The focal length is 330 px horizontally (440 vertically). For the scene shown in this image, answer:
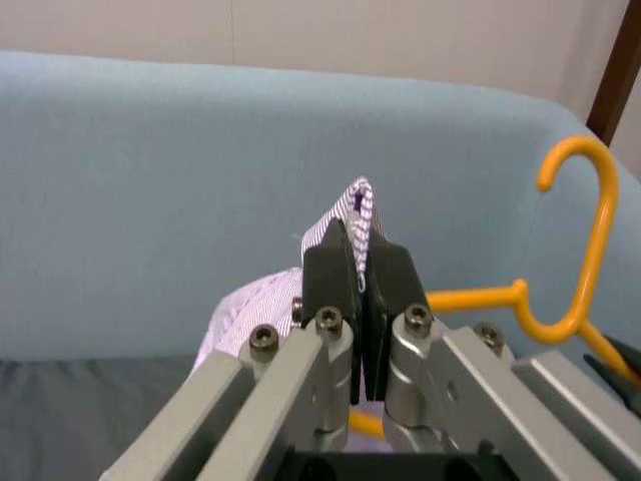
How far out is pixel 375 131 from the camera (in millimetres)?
549

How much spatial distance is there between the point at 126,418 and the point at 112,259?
19.9cm

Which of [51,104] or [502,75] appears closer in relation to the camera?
[51,104]

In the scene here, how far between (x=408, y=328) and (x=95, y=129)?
53.2 cm

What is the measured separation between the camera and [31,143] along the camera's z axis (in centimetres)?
46.0

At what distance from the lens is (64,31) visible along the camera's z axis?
512 millimetres

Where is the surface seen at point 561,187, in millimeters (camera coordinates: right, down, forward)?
(422, -72, 556)

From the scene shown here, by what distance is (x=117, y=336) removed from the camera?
0.594m

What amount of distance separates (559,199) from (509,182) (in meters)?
0.080

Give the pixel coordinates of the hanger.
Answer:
(602,229)

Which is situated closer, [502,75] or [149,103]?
[149,103]

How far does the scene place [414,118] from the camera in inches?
21.86

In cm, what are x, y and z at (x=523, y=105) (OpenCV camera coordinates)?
(37.4, -18.7, 58.4)

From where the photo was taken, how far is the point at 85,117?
1.521 ft

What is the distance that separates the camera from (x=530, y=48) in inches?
25.92

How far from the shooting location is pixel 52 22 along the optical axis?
50.4 centimetres

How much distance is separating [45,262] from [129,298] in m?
0.132
